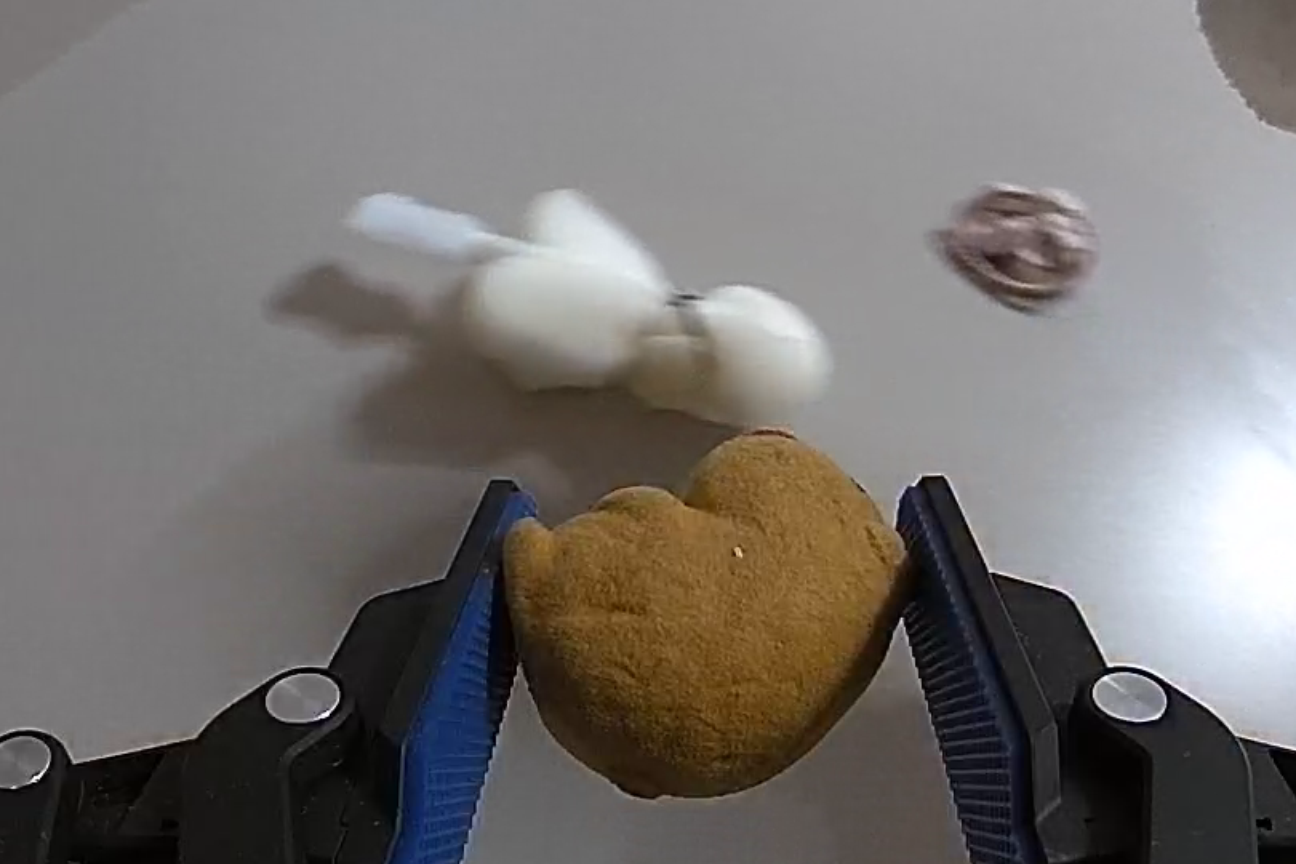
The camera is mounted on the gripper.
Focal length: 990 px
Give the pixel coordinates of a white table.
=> column 159, row 136
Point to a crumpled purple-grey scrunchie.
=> column 1015, row 248
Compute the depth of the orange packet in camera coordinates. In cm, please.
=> not in the image
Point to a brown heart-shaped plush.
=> column 703, row 648
